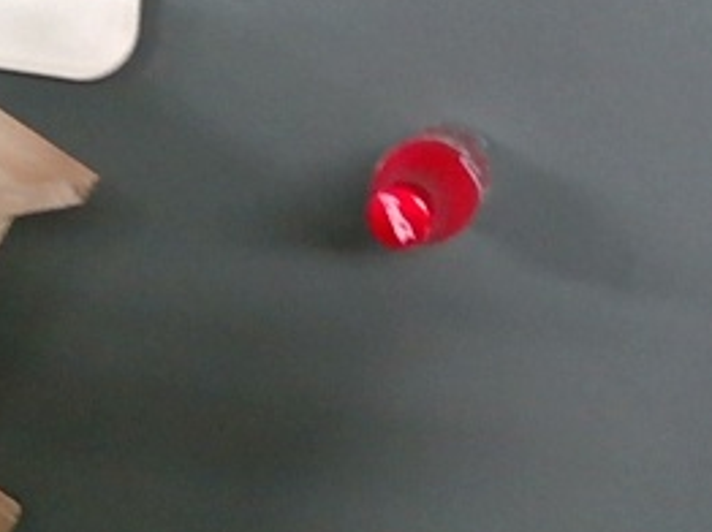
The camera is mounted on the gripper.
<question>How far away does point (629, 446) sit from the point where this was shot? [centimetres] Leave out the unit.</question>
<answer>63.6</answer>
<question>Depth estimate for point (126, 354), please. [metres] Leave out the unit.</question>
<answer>0.684</answer>
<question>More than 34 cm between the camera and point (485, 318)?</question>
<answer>yes</answer>
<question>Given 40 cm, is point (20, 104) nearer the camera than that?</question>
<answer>no</answer>
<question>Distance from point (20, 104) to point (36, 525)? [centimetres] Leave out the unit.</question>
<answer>26.8</answer>
